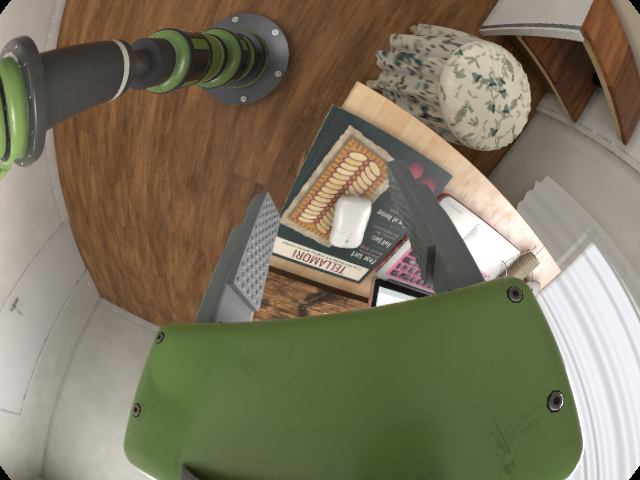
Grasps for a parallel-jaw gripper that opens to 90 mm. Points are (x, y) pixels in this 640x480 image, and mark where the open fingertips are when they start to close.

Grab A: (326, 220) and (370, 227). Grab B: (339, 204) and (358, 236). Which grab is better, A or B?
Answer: A

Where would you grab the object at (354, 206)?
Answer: [[327, 218], [370, 223]]

